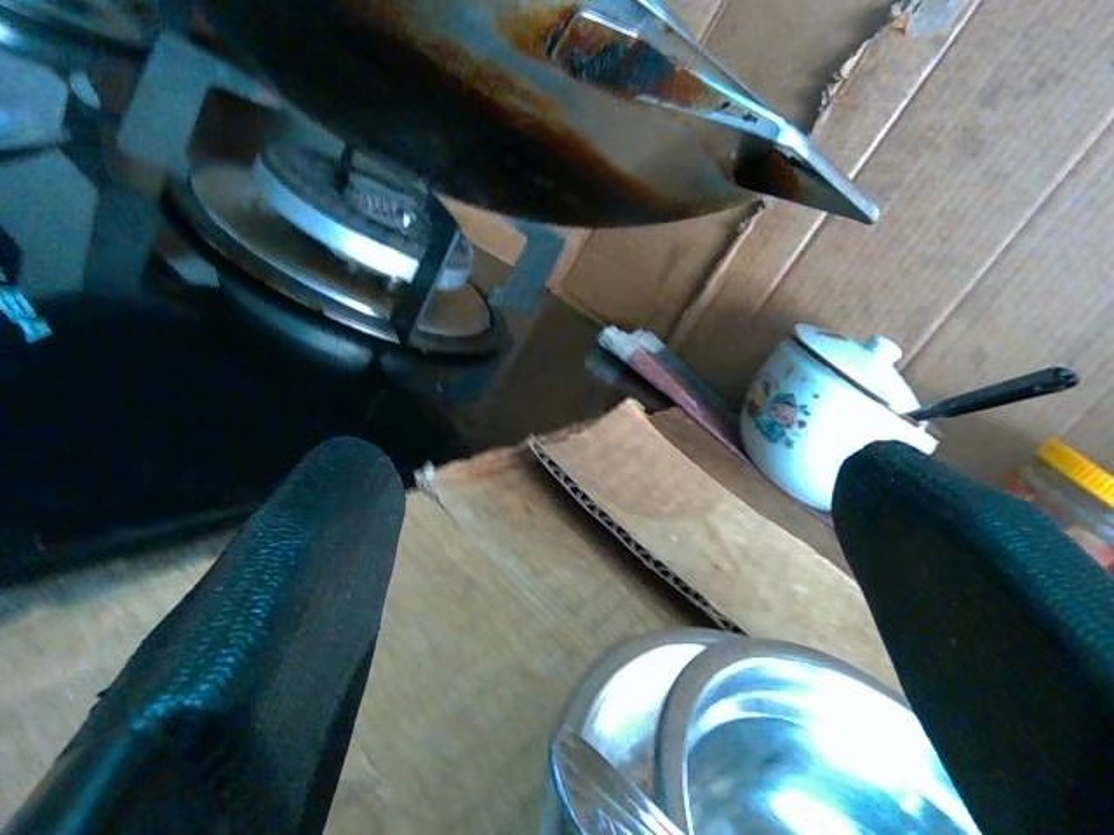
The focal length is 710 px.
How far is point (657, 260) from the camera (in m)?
0.592
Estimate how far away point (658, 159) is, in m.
0.243
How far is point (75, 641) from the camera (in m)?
0.121
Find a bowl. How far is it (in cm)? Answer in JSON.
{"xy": [778, 740], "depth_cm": 16.0}
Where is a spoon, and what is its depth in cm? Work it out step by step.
Position in the image: (1050, 381)
Edges: (905, 416), (1076, 374)
Apparent span = √((1076 - 905)² + (416 - 374)²) = 176 px
Physical span ≈ 9.1 cm
Depth = focal length · physical span / apparent span = 710 · 9.1 / 176 = 36.7 cm
